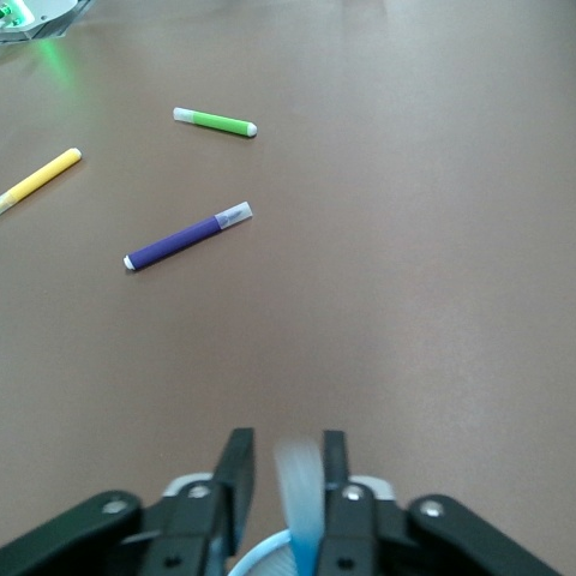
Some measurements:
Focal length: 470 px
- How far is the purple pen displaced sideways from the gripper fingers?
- 105 millimetres to the left
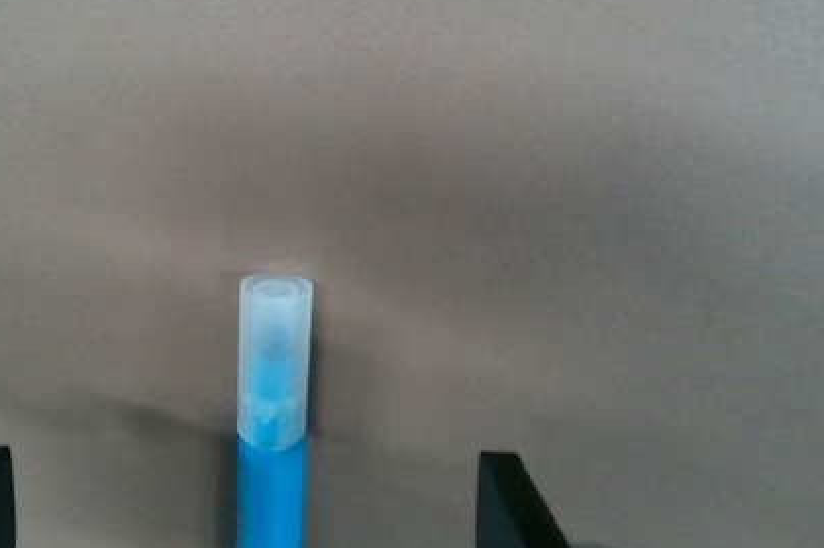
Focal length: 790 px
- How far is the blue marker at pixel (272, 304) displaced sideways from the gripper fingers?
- 4 millimetres to the right
